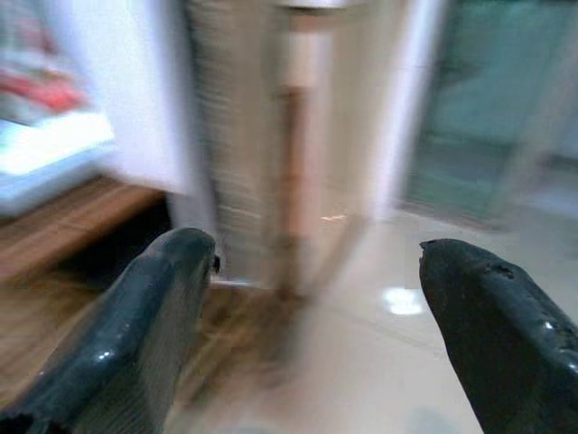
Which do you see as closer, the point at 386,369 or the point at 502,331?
the point at 502,331

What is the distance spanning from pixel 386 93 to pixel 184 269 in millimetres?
907

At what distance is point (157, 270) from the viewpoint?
7.0cm

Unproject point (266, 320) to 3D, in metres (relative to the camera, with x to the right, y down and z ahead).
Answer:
(-0.047, 0.243, 0.812)

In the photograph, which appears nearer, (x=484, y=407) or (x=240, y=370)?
(x=484, y=407)

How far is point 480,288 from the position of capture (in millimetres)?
72

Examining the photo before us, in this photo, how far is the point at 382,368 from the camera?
86.4 centimetres

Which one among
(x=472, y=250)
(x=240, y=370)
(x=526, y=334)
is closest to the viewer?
(x=526, y=334)

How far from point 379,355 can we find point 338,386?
0.425 ft

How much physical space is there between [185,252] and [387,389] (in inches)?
34.90

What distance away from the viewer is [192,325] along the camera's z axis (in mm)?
91

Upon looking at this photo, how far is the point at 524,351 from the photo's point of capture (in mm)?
61

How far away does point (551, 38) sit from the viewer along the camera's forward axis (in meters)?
1.004

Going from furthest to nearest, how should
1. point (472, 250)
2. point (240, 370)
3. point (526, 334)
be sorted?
point (240, 370) > point (472, 250) > point (526, 334)

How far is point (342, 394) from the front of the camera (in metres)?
0.827

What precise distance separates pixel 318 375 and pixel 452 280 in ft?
2.822

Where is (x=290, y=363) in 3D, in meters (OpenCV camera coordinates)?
(0.006, 0.368, 0.877)

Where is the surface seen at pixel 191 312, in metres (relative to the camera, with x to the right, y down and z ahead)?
(-0.023, 0.024, 0.085)

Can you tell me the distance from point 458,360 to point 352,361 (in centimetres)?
87.2

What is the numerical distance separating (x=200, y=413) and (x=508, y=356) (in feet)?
2.658

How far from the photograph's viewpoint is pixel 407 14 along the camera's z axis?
857 mm

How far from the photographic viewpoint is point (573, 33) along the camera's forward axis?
97.0 centimetres

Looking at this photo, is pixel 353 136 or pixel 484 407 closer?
pixel 484 407
